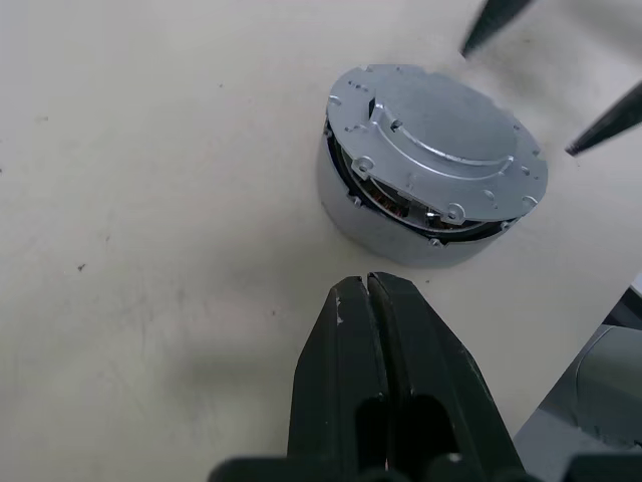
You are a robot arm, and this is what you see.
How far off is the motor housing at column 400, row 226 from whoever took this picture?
about 14.3 cm
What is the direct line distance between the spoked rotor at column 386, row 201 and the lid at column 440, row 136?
about 2.9 cm
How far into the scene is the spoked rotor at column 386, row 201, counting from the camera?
about 14.1 cm
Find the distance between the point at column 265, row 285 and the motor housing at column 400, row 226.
about 5.5 cm
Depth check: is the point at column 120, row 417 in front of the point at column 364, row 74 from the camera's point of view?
yep
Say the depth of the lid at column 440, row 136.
about 13.7 cm
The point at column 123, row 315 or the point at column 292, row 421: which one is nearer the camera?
the point at column 292, row 421
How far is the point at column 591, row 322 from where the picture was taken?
about 18.2 cm
